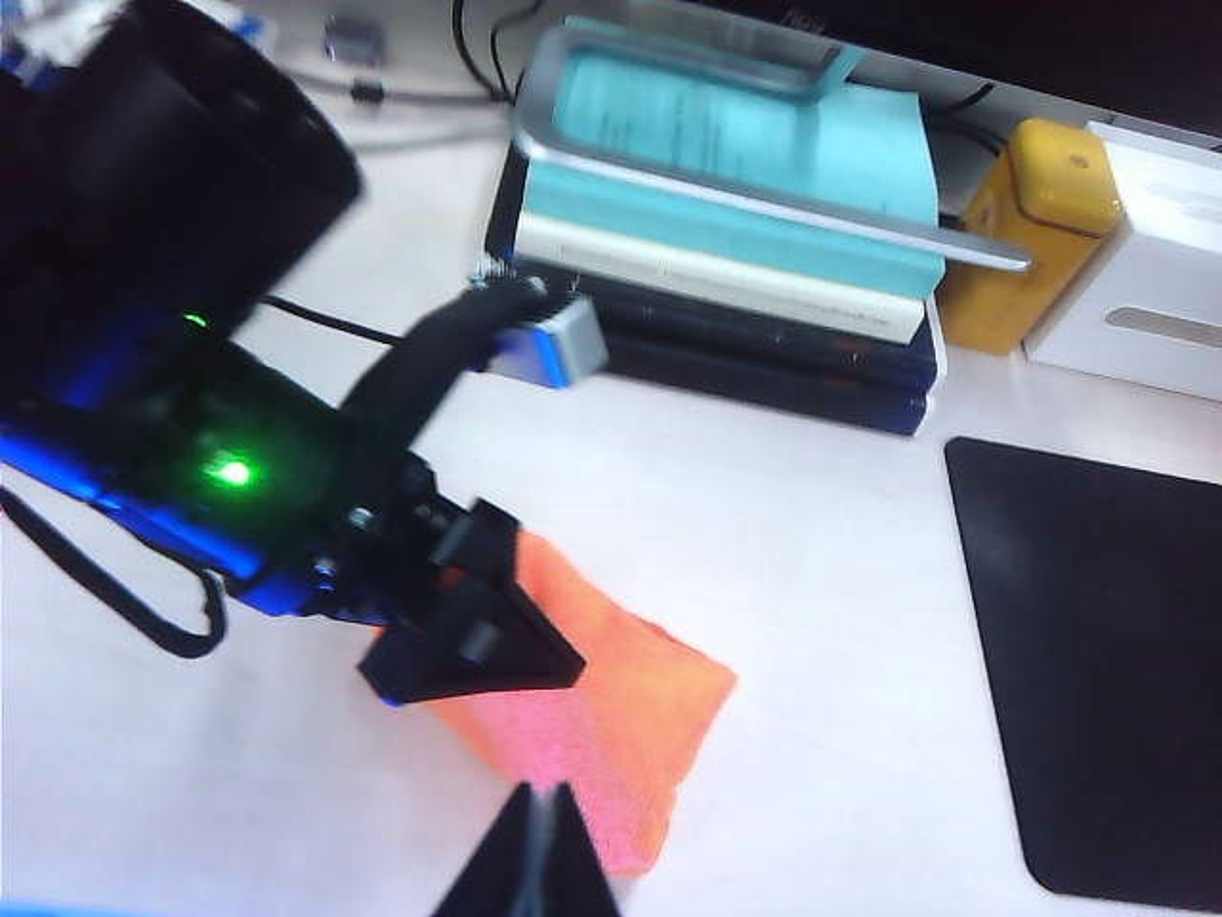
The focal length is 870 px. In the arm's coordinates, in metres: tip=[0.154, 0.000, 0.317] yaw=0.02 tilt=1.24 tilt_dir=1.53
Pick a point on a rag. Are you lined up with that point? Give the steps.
Rag: at (602, 717)
Where the gripper would land if lowered straight down: below the image
Offset right in the image: about 0.046 m
Offset up in the image: about 0.125 m
Image right, in the arm's axes = (cos(yaw), sin(yaw)) = (cos(0.02), sin(0.02)) = (1.000, 0.020)
Image up, in the arm's axes = (-sin(yaw), cos(yaw)) = (-0.020, 1.000)
Move = offset right * image right + offset up * image up = 0.046 * (1.000, 0.020) + 0.125 * (-0.020, 1.000) = (0.043, 0.126) m
Target = tip + move = (0.154, 0.000) + (0.043, 0.126) = (0.197, 0.126) m
Length of the move = sqrt(0.043^2 + 0.126^2) = 0.133 m
Lined up (within 0.02 m)? 0.133 >= 0.02, so no
